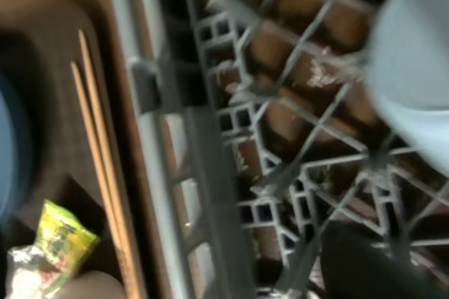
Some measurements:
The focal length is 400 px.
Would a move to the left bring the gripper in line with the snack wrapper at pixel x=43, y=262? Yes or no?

yes

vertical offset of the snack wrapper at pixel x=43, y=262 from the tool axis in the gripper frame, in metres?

0.208 down

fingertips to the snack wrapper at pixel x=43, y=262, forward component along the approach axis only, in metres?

0.203

